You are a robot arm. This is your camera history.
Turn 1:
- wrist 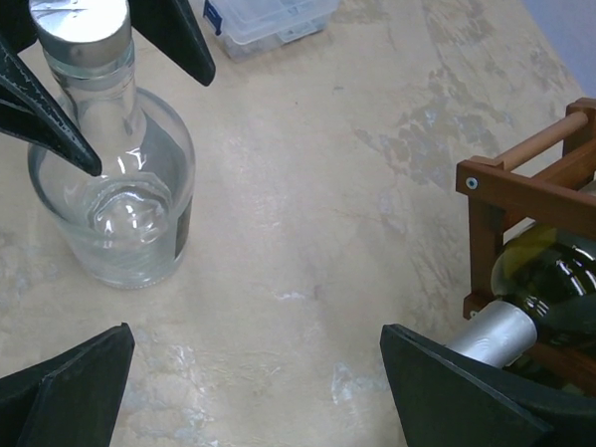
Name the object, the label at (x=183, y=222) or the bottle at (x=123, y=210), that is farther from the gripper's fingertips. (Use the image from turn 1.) label
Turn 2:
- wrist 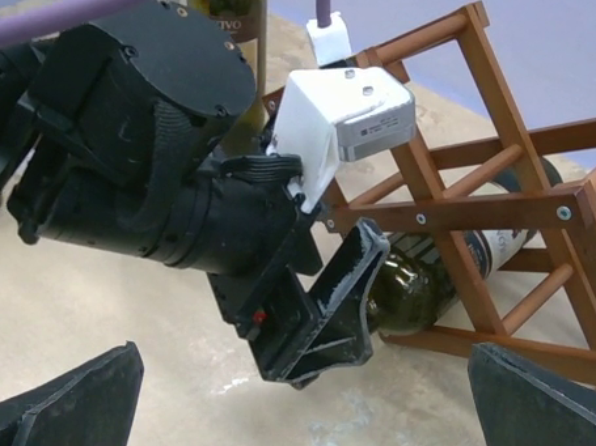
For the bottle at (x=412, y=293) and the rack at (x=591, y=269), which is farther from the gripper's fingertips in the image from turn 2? bottle
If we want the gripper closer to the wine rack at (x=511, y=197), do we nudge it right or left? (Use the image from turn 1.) right
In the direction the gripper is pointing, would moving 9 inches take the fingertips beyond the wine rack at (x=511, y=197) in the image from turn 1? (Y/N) Y
